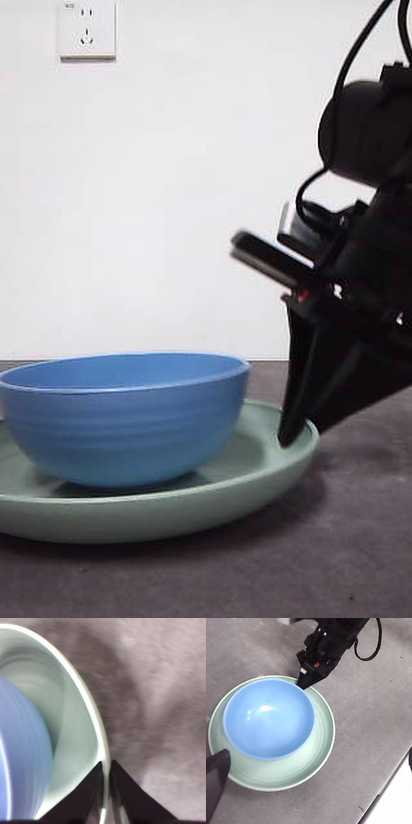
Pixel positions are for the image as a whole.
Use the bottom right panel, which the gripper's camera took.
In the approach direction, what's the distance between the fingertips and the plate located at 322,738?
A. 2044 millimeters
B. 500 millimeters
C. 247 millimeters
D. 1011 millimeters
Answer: C
